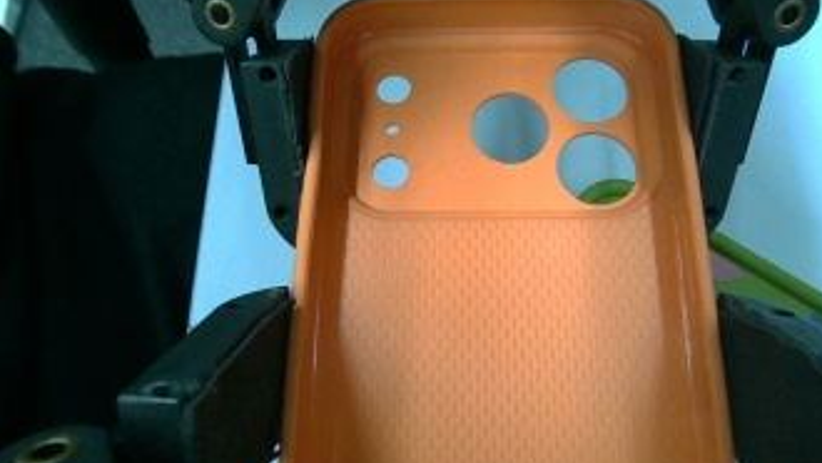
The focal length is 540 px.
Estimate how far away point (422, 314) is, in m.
0.091
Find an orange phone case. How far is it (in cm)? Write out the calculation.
Position in the image: (506, 446)
Edge pixels: (295, 285), (711, 285)
Size in the image = 711 - 295 = 416 px
Physical size ≈ 6.6 cm
Distance = focal length × physical size / size in the image = 540 × 6.6 / 416 = 8.6 cm
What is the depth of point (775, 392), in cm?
7.2
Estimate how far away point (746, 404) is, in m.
0.078
